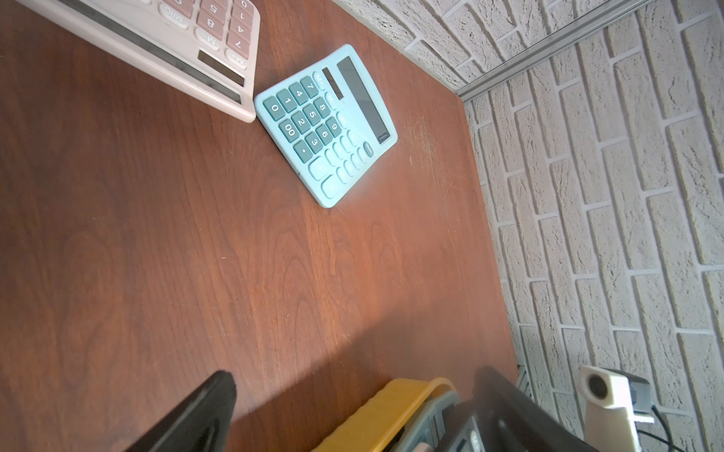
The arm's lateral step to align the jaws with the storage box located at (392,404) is 3 centimeters to the right.
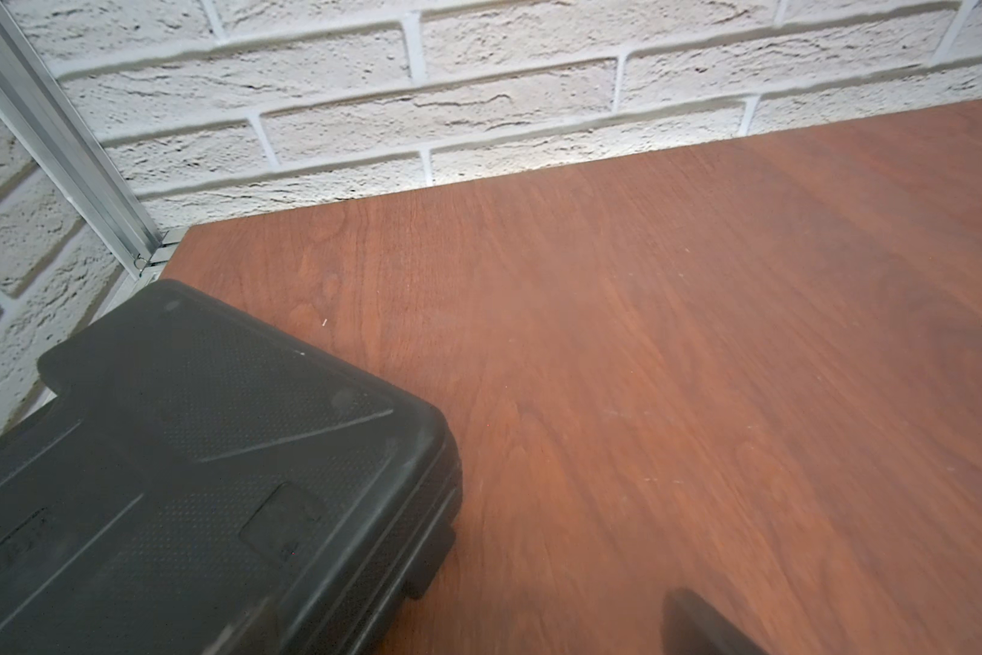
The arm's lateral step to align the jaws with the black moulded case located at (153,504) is 11 centimeters to the left.
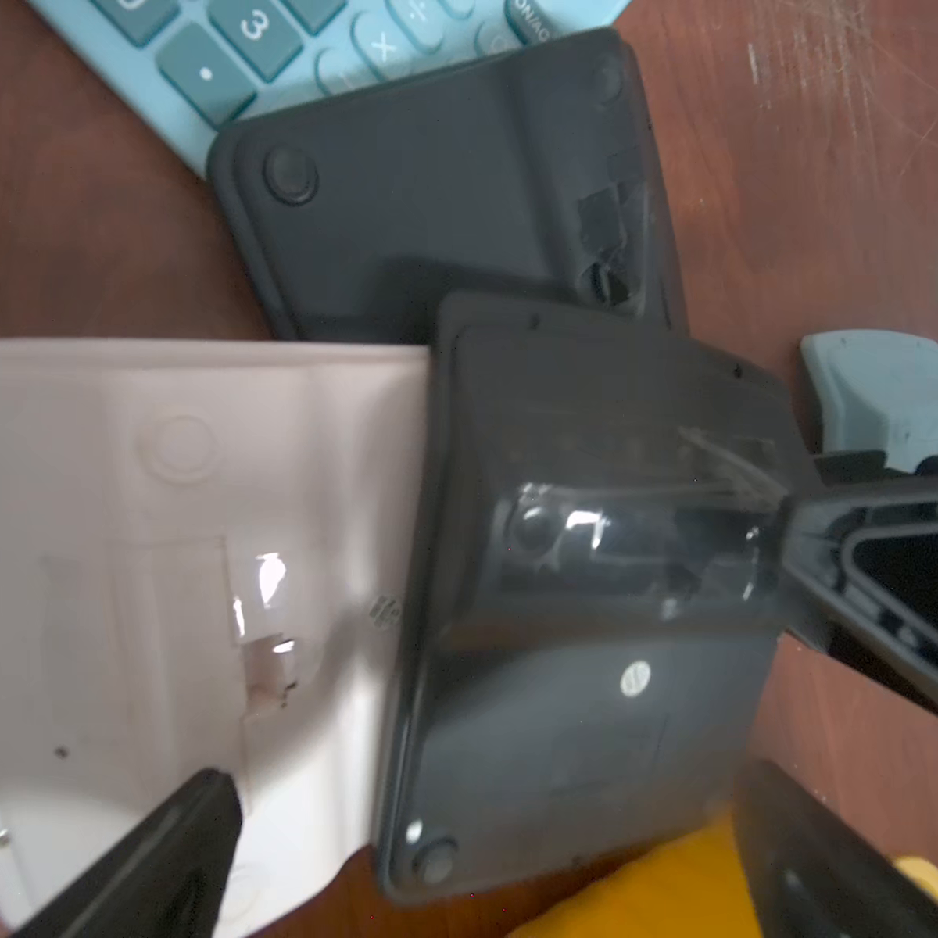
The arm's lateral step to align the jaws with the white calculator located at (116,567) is 7 centimeters to the left.
